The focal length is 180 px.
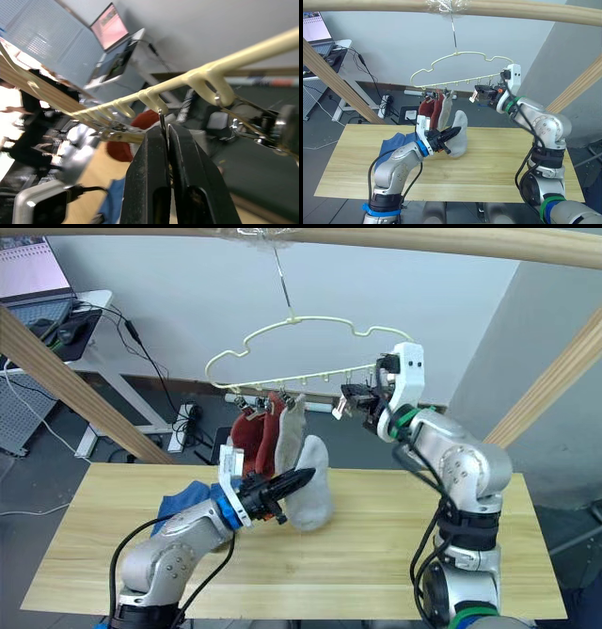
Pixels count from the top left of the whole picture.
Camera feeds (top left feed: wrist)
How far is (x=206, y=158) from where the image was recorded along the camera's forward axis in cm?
6.9

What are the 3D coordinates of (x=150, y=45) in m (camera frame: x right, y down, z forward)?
(-0.002, -0.392, 1.099)

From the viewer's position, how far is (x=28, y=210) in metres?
0.187

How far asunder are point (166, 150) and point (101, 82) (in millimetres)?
1187

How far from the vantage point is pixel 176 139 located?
0.080 meters

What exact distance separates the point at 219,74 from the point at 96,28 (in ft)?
5.139

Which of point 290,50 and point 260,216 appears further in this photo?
point 260,216

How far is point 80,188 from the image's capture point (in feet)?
0.790

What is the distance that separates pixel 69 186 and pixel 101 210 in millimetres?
308

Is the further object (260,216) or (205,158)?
(260,216)

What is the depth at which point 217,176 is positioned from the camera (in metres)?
0.062

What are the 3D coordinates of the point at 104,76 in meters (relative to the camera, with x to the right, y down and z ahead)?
(-0.306, -0.225, 1.215)

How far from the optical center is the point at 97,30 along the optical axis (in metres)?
1.435

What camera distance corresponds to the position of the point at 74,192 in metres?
0.232

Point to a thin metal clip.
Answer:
[161, 122]

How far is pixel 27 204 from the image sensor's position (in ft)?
0.617

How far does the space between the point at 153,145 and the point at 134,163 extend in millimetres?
10
